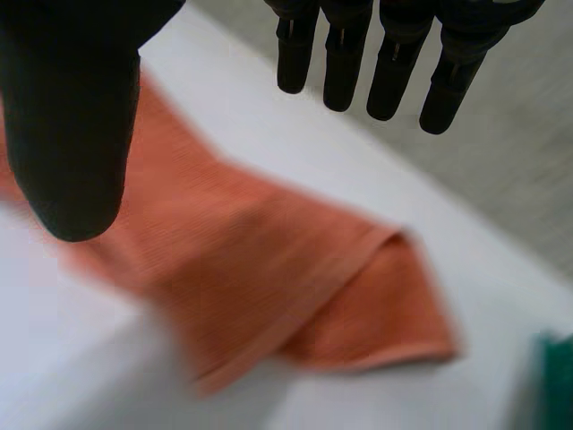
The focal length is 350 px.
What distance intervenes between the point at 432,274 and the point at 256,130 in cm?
27.3

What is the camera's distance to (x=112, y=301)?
0.633 ft

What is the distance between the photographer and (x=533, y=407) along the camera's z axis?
0.28m

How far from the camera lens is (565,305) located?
48.4 cm

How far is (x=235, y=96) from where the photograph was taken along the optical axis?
505mm

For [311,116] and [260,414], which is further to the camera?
[311,116]

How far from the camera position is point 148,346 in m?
0.18

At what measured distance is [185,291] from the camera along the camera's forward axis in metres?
0.22

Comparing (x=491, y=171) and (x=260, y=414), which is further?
(x=491, y=171)

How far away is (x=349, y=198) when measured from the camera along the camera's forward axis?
43.7cm

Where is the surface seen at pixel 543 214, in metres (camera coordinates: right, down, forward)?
(0.401, 0.004, 0.539)

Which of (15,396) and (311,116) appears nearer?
(15,396)

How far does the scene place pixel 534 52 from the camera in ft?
1.60

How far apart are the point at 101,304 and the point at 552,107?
60.2cm

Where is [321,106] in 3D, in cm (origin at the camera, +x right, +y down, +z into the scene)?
(6.8, -18.8, 62.7)

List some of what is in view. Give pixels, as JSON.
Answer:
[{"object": "towel", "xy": [268, 278]}]

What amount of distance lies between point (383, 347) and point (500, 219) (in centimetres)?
43.2

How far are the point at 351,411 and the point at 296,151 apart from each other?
1.068 feet
